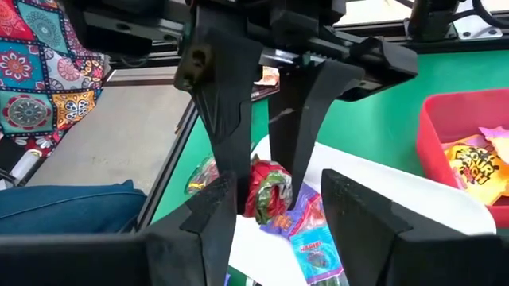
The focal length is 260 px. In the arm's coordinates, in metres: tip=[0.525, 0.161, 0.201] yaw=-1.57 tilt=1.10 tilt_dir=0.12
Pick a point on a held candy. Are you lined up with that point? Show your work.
Held candy: pixel (266, 191)
Where the gripper would land, going straight down: (280, 198)
Gap right in the image ≈ -0.006 m
Gap up in the image ≈ 0.002 m
Image right, in the arm's axes = (cos(yaw), sin(yaw)) = (cos(-1.57), sin(-1.57)) = (0.001, -1.000)
Image up, in the arm's axes = (-sin(yaw), cos(yaw)) = (1.000, 0.001)
Move = gap right · image right + gap up · image up = -0.006 · (0.001, -1.000) + 0.002 · (1.000, 0.001) = (0.002, 0.006) m
New position = tip + move = (0.525, 0.161) + (0.002, 0.006) = (0.527, 0.167) m
Length of the move = √(0.002² + 0.006²) = 0.006 m
Lined up (within 0.02 m)? 0.006 < 0.02, so yes
